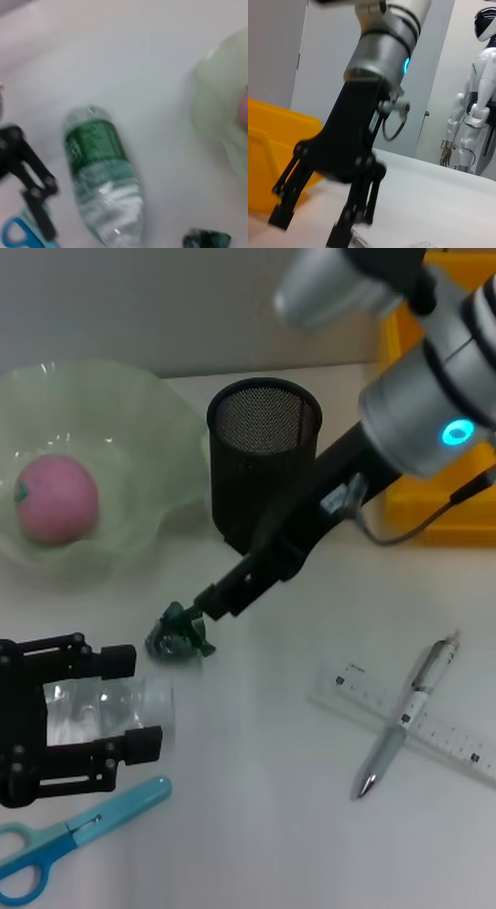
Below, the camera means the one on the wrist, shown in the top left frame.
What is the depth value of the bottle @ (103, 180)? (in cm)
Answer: 28 centimetres
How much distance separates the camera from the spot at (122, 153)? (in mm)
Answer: 305 millimetres
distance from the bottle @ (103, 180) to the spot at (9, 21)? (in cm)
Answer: 45 centimetres
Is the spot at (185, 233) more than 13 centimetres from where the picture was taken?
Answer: yes
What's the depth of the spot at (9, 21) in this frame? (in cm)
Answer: 60 centimetres
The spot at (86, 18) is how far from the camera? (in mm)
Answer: 543 millimetres
